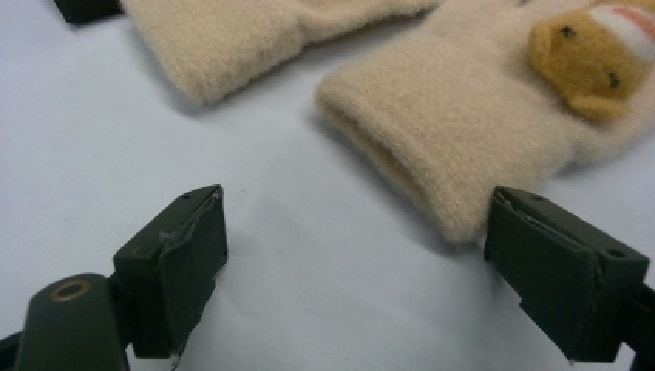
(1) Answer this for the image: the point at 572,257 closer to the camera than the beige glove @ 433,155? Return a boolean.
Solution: true
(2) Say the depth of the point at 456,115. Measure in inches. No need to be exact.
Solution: 4 in, roughly.
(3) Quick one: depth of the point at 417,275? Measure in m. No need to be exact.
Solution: That's 0.10 m.
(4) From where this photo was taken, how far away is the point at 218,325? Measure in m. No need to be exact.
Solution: It's roughly 0.09 m from the lens.
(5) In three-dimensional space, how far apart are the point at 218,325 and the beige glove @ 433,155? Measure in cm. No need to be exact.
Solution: Around 8 cm.
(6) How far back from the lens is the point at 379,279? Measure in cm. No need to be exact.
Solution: The depth is 10 cm.
